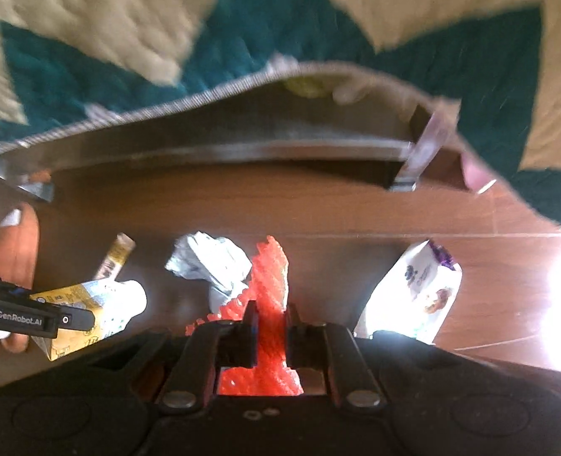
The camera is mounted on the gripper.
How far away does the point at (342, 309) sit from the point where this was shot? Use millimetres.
around 349 millimetres

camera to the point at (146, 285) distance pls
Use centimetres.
around 38.1 centimetres

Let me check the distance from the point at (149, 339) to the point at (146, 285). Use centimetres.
around 33.4 centimetres

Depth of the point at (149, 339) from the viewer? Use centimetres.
around 8.1 centimetres

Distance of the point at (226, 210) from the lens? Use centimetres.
around 39.5 centimetres

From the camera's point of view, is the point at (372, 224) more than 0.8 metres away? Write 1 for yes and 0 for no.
0

